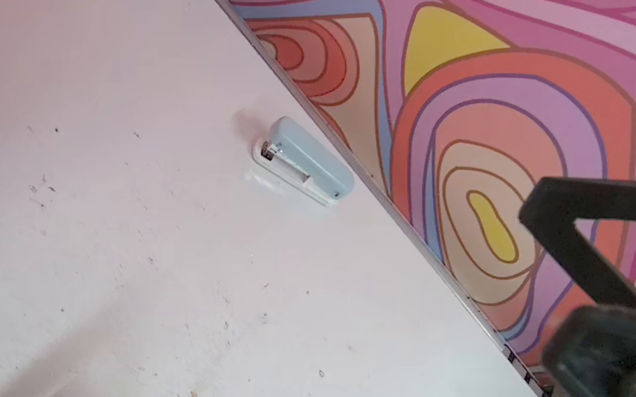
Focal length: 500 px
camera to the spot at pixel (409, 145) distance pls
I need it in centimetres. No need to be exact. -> That's 64 cm.
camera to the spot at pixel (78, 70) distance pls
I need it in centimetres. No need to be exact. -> That's 45 cm.
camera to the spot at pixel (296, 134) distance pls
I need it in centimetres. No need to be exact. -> That's 51 cm.
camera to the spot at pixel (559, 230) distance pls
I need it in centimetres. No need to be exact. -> That's 18 cm.
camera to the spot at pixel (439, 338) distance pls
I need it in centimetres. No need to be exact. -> That's 56 cm.
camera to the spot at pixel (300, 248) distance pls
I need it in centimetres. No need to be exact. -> That's 51 cm.
